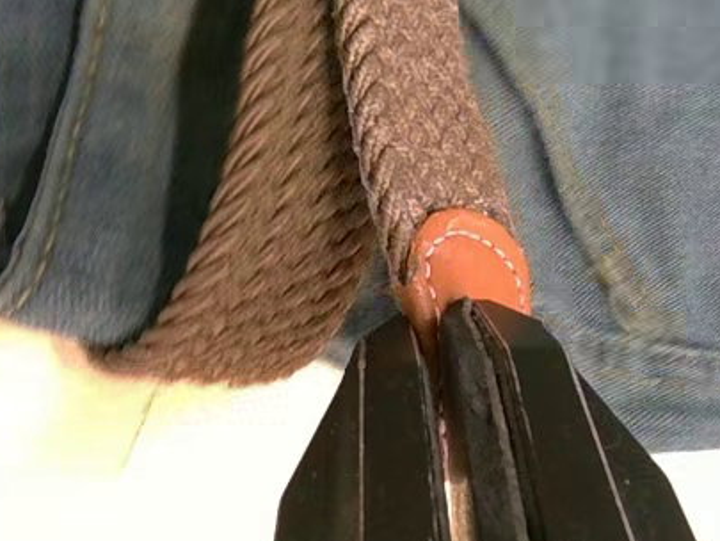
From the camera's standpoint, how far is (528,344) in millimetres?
77

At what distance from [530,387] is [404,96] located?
5.0cm

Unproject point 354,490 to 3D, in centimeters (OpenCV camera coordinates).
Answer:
(0.0, 1.9, 6.2)

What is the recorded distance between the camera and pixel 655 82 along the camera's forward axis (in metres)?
0.18

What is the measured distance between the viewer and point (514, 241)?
0.10 metres

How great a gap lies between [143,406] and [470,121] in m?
0.08

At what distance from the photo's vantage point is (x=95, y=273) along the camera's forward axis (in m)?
0.12

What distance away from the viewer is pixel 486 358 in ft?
0.25

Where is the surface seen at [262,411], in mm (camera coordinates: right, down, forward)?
(-19, 28, 141)

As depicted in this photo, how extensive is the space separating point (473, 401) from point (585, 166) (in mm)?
117

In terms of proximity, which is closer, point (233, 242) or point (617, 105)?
point (233, 242)

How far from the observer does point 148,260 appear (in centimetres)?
11.7

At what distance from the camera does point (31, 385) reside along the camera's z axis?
0.420ft

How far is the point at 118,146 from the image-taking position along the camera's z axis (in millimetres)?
117

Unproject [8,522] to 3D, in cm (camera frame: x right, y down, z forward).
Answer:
(-6.1, 4.4, 12.5)

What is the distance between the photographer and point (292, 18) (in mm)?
110

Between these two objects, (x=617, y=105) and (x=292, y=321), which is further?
(x=617, y=105)

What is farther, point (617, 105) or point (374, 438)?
point (617, 105)

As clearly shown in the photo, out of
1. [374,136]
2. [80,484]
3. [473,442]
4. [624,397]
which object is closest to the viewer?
[473,442]

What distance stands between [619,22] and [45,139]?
139 mm

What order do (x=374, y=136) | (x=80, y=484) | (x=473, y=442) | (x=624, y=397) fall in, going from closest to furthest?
(x=473, y=442), (x=374, y=136), (x=80, y=484), (x=624, y=397)

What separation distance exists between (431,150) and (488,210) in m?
0.01

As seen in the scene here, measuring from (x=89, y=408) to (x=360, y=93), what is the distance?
0.08 m
